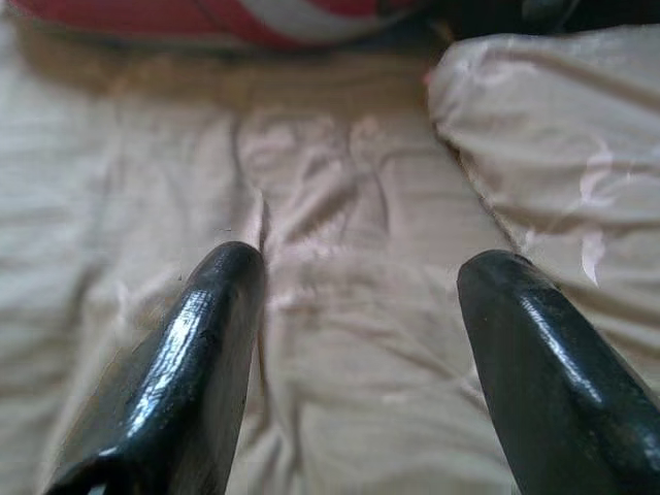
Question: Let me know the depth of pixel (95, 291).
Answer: 32.1 cm

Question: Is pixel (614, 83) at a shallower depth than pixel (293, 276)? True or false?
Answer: False

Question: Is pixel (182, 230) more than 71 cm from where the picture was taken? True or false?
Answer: False

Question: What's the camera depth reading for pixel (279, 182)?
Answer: 44.3 cm

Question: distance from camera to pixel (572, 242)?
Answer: 34.3 cm

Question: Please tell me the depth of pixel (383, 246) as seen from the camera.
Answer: 40.2 cm

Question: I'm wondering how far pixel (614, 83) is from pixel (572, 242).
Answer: 21.5 cm

